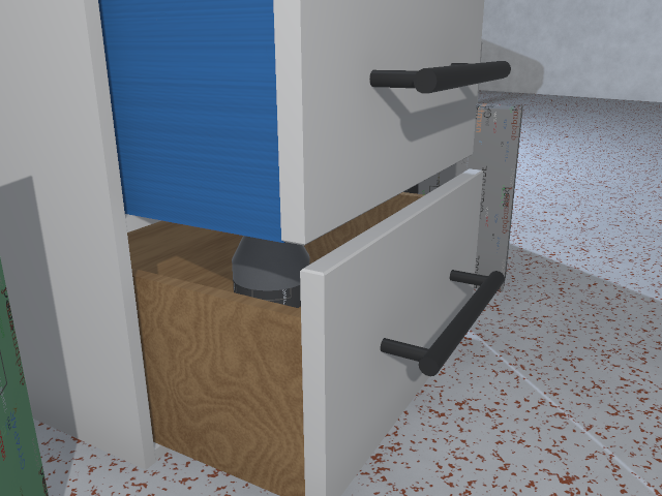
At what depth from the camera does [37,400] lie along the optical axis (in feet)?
1.225

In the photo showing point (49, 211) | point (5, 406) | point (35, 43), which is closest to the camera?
point (5, 406)

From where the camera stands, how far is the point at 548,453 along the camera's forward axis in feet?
1.144

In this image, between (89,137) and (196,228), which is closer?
(89,137)

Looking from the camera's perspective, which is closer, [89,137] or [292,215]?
[292,215]

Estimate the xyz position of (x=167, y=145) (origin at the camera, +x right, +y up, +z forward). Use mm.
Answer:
(-77, 48, 273)

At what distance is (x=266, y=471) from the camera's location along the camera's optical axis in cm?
30.6

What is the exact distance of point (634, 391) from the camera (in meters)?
0.410

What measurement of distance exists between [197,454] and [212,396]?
0.149ft

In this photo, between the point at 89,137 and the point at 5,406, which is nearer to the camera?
the point at 5,406

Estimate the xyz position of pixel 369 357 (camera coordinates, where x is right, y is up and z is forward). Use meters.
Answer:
(0.020, -0.057, 0.307)

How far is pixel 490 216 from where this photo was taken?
556 mm

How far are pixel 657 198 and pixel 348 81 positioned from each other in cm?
83.1

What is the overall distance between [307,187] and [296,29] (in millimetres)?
62

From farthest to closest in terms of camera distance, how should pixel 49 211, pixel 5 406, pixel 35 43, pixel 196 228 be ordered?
pixel 196 228, pixel 49 211, pixel 35 43, pixel 5 406

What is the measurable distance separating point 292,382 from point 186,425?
8.7cm

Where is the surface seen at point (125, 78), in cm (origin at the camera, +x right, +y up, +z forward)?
(-9.6, 8.0, 27.4)

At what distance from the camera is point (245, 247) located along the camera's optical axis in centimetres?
37.1

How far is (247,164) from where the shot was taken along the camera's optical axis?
0.253 m

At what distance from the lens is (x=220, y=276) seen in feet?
1.544

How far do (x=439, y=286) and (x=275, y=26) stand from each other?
226 mm

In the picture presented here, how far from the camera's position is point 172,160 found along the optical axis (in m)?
0.274

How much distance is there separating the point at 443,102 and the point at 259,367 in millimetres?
205
